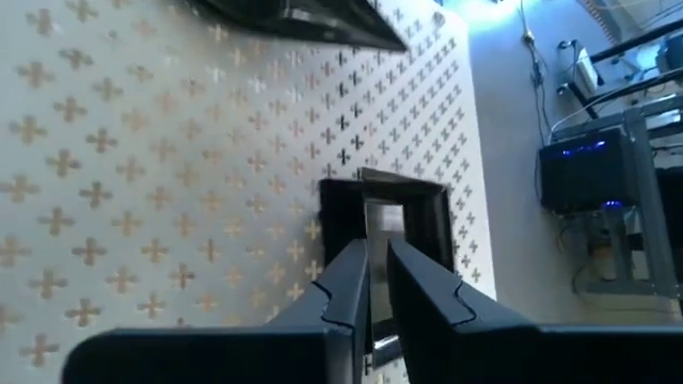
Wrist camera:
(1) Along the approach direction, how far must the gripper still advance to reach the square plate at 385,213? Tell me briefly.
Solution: The axial distance from the jaws to the square plate at 385,213 is 3.2 cm.
